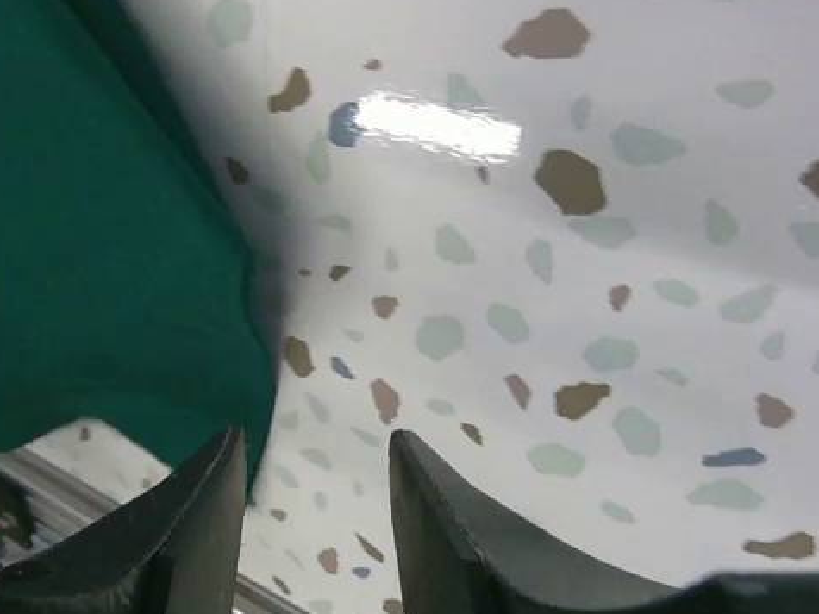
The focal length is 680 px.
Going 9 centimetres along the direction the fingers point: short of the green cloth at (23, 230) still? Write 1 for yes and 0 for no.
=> 1
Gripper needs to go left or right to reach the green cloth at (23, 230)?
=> Left
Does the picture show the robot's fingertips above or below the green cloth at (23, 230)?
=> Below
